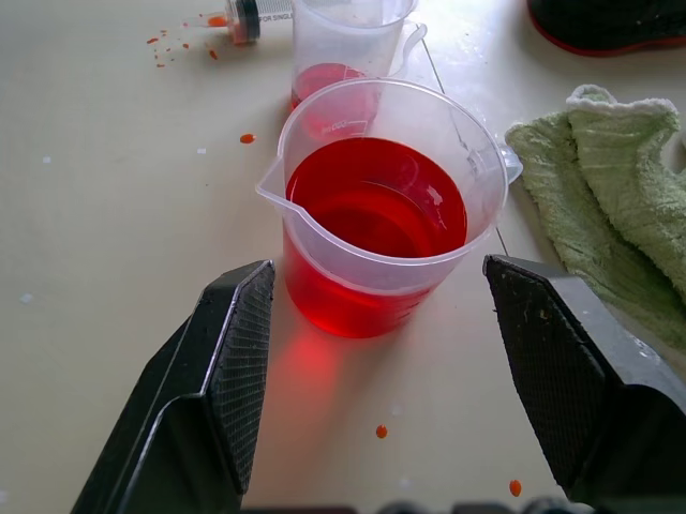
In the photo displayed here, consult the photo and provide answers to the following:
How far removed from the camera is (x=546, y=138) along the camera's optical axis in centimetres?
31.0

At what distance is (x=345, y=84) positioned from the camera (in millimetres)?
187

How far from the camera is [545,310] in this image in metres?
0.07

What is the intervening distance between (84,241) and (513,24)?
1.363 ft

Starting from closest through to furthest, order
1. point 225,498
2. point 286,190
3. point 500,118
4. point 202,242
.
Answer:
point 225,498
point 286,190
point 202,242
point 500,118

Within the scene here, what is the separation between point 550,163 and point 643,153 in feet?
0.18

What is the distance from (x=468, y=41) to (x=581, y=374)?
39.4 centimetres

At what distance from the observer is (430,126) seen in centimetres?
20.1

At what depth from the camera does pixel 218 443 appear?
0.06 m

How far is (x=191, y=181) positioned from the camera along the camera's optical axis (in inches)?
11.21

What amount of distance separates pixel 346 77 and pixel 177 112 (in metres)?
0.13

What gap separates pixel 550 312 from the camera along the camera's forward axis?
73 mm

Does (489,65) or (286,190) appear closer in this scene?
(286,190)

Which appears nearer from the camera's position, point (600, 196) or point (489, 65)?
point (600, 196)

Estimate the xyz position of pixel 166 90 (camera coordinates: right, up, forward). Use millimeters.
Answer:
(-124, 126, 319)

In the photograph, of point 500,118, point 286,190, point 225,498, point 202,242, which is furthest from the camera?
point 500,118

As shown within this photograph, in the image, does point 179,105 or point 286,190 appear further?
point 179,105

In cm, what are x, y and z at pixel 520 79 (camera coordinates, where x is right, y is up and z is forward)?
(16.5, 15.7, 37.0)

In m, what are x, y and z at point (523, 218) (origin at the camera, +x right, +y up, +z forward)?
(0.135, 0.028, 0.301)

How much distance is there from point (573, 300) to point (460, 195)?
13.9 centimetres

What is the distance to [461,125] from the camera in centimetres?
19.2

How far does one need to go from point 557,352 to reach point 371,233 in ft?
0.53

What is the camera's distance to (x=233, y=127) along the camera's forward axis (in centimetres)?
31.0
